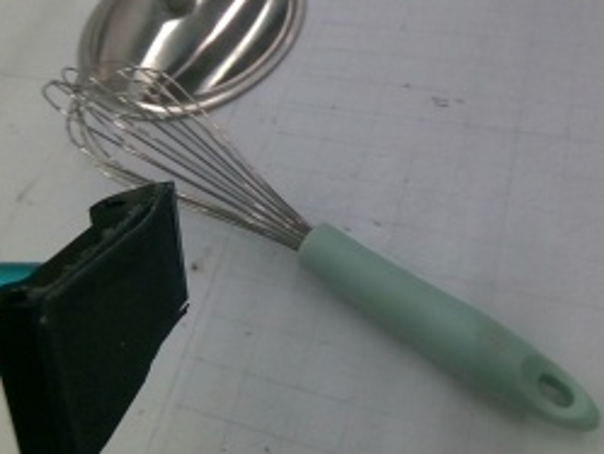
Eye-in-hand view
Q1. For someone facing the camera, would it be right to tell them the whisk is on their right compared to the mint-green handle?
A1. Yes.

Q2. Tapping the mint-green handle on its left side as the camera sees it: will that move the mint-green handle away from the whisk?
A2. Yes.

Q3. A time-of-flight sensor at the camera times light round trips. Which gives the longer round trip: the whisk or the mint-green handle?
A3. The whisk.

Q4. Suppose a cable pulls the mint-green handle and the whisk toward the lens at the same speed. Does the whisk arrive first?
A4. No.

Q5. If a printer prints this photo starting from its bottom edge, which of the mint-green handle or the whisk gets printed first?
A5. The mint-green handle.

